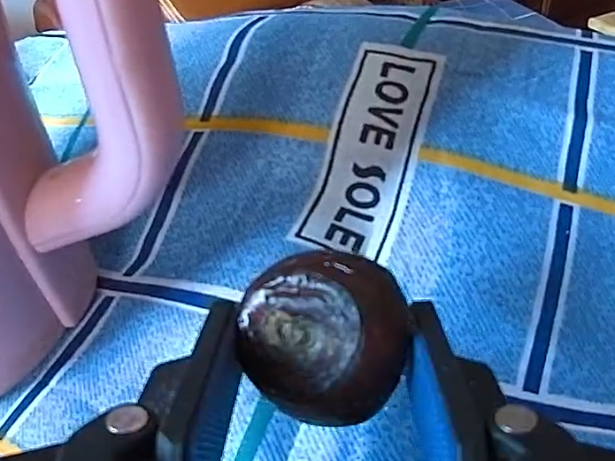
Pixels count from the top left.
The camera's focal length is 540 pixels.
Prompt: How wide must the gripper open to fit around the dark brown round fruit at 325,332? Spell it out.
Response: Three centimetres.

Prompt: Which is closer: the blue checked cloth at 614,216, the dark brown round fruit at 325,332?
Response: The dark brown round fruit.

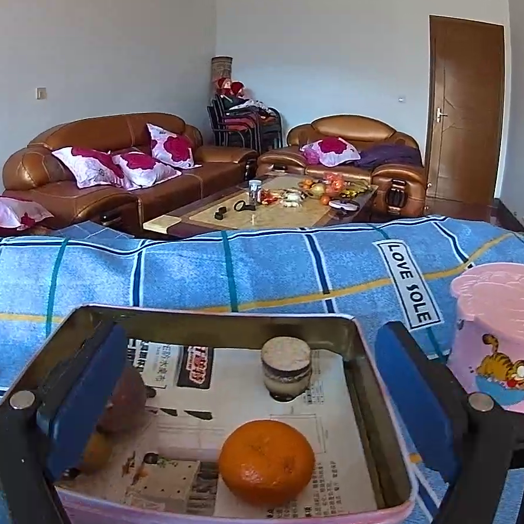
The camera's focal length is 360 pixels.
Prompt: How wide must the gripper open to fit around the small jar at 285,356? Spell it out.
Response: Three centimetres.

Prompt: Which is closer: the blue checked cloth at 0,297, the small jar at 285,356?
Response: The small jar.

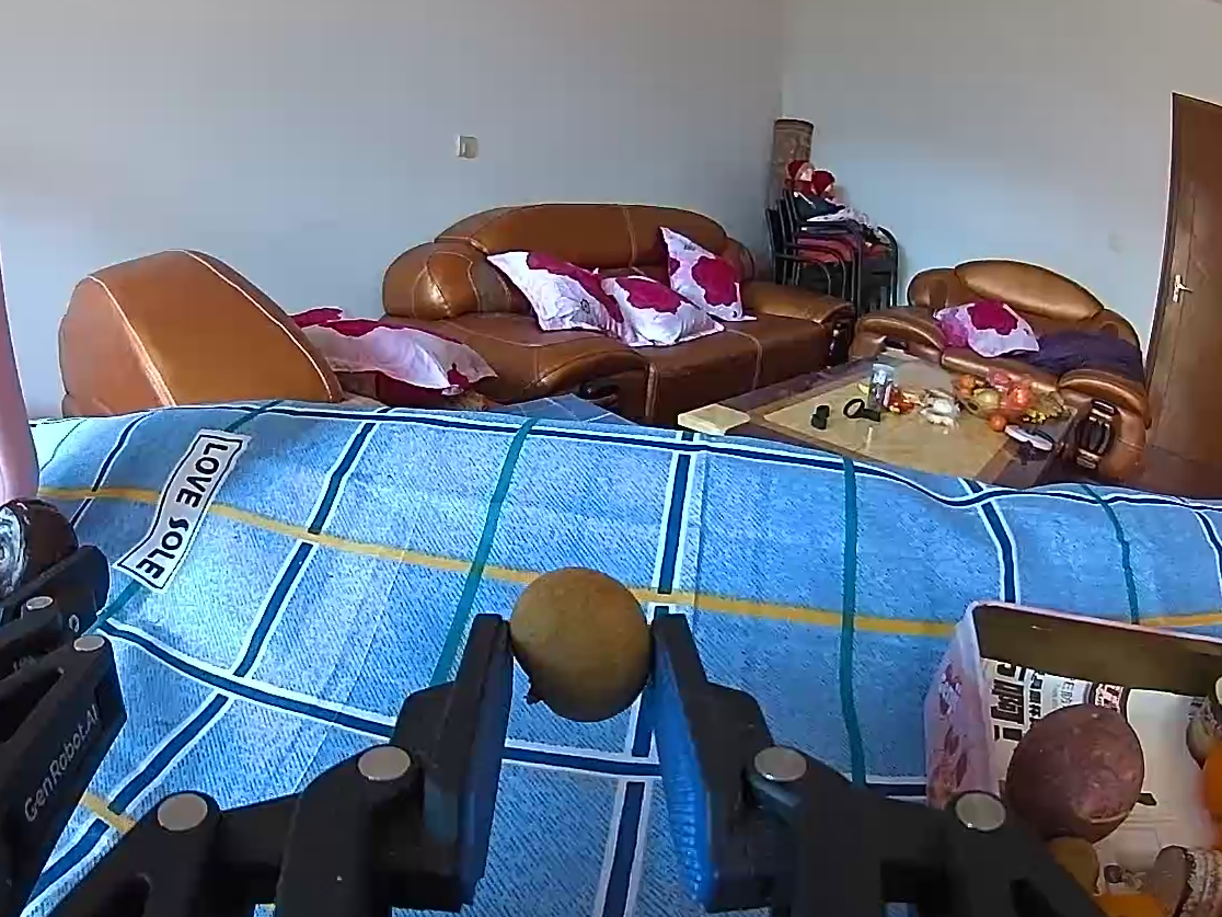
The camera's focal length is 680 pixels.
Prompt: How wide must the gripper open to fit around the tan round fruit at 579,637? Spell it out.
Response: Two centimetres.

Prompt: Which is closer: the tan round fruit at 579,637, the blue checked tabletop cloth at 355,538?
Response: The tan round fruit.

